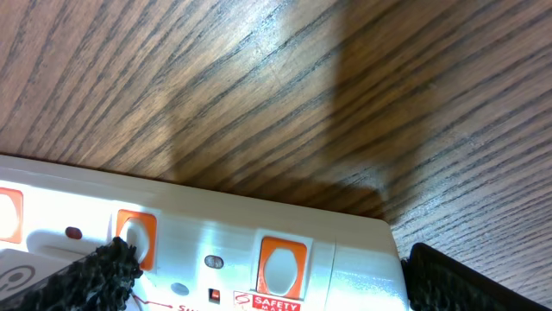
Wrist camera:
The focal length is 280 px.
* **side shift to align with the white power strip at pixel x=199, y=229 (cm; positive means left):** 2.4
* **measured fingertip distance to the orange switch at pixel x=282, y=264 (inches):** 0.2
